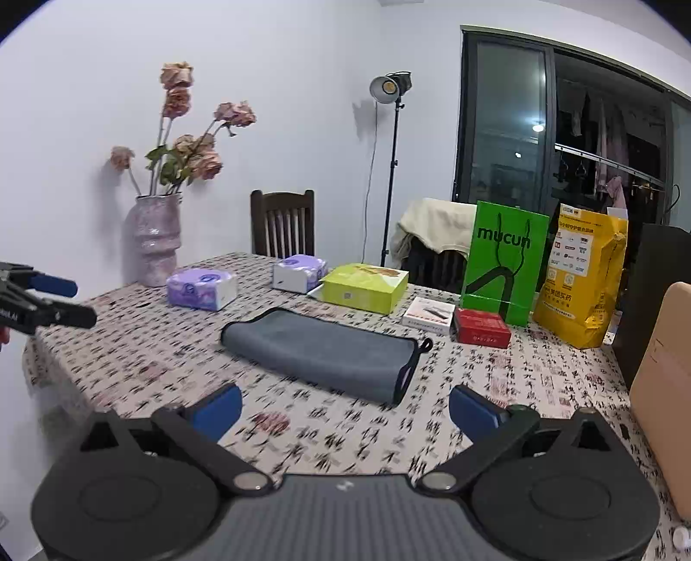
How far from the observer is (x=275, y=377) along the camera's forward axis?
0.442m

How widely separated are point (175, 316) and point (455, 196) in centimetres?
195.5

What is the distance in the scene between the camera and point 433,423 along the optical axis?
1.228 feet

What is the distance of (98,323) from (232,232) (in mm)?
679

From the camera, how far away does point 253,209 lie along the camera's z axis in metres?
1.170

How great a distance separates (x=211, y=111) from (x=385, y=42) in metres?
1.691

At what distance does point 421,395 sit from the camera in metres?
0.427

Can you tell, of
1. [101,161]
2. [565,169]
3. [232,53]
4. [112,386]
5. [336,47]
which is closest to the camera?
[112,386]

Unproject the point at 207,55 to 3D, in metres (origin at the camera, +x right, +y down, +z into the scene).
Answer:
(-0.461, -0.837, 0.724)

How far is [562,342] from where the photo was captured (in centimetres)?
61.4

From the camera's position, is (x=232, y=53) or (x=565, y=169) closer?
(x=232, y=53)

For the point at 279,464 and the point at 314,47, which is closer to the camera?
the point at 279,464

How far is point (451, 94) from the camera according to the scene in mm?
1709

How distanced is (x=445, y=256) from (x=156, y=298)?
1309mm

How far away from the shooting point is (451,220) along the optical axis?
1.473 metres

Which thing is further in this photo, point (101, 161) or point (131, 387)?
point (101, 161)

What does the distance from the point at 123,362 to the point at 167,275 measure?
0.394m

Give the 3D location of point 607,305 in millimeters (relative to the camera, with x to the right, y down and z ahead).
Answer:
(607, -13, 568)

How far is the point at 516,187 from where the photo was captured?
6.151 ft

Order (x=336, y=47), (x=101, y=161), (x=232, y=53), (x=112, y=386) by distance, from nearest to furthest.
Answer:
(x=112, y=386)
(x=101, y=161)
(x=232, y=53)
(x=336, y=47)

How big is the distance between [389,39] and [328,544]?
8.515ft

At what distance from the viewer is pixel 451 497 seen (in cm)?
5.1

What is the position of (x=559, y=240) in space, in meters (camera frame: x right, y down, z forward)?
(0.477, -0.159, 0.598)
